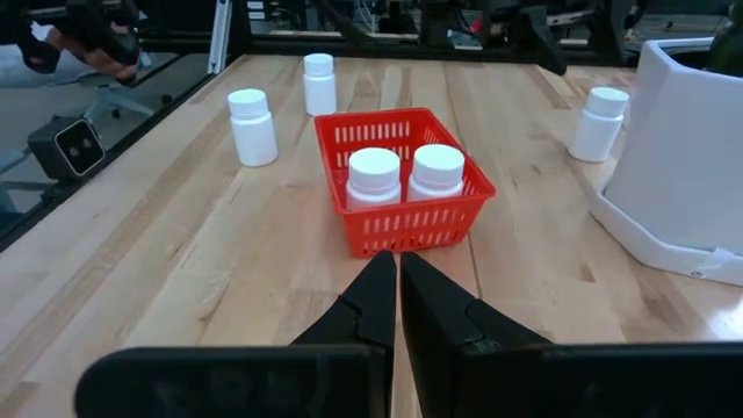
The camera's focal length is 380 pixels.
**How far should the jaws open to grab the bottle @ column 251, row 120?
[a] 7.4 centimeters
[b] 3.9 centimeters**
[b] 3.9 centimeters

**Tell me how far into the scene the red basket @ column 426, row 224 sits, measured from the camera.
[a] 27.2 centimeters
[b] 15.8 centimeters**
[a] 27.2 centimeters

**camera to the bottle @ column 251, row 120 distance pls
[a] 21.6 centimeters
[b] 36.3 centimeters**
[b] 36.3 centimeters

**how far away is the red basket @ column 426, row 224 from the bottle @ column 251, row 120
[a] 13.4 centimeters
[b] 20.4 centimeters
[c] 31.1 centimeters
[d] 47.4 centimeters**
[b] 20.4 centimeters

